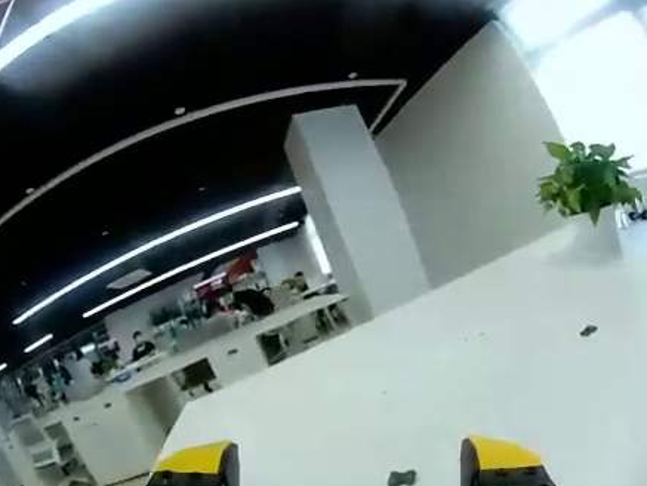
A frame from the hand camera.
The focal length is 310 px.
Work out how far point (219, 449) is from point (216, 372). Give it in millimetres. Around 2180 mm.
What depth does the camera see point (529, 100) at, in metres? Around 1.820 m.
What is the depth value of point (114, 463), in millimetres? Around 1595 mm.
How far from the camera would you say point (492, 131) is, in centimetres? Around 225.1 cm.
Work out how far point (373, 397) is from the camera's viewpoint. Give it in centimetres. Around 46.9 cm.
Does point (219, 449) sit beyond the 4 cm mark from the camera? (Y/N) Y.
